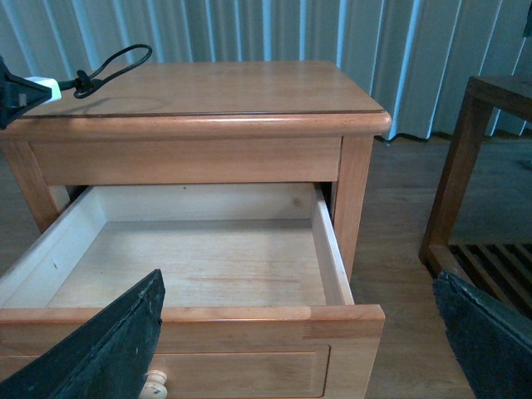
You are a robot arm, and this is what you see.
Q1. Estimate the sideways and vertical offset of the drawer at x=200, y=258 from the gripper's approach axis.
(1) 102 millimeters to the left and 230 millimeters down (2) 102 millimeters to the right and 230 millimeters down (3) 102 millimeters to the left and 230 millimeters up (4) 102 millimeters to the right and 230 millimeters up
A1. 1

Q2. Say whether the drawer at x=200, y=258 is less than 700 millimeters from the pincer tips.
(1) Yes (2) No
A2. 1

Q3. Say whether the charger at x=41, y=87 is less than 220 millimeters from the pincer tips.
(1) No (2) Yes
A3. 1

